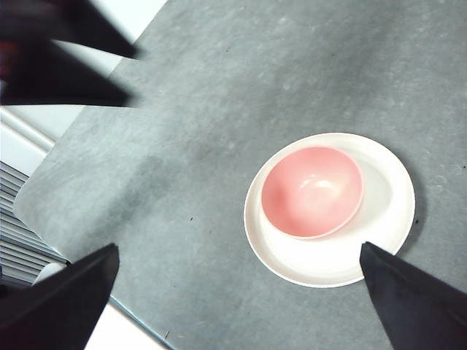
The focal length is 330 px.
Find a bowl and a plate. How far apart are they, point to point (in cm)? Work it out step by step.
Bowl: at (311, 195), depth ≈ 42.9 cm
Plate: at (319, 262), depth ≈ 37.9 cm
Difference across the image ≈ 7.5 cm
Depth difference = 42.9 - 37.9 = 5.0 cm
Distance = √(difference across the image² + depth difference²) = √(7.5² + 5.0²) = 9.0 cm
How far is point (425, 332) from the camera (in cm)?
8.6
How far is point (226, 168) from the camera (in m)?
0.51
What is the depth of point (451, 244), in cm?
33.8
